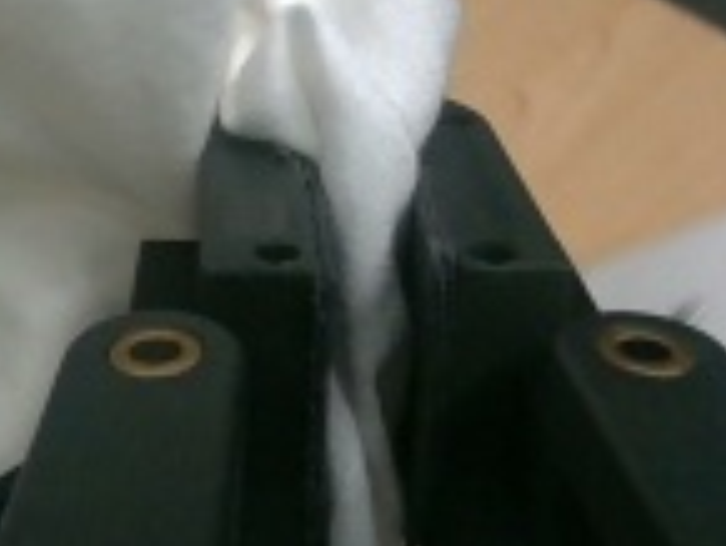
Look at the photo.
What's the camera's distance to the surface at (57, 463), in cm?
Approx. 6.3 centimeters
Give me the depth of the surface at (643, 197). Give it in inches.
Approx. 15.4 inches
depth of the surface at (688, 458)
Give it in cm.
Approx. 6.6 centimeters
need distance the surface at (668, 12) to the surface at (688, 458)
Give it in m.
Approx. 0.441 meters
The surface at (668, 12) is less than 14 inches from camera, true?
No
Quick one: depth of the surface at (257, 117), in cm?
Approx. 9.8 centimeters
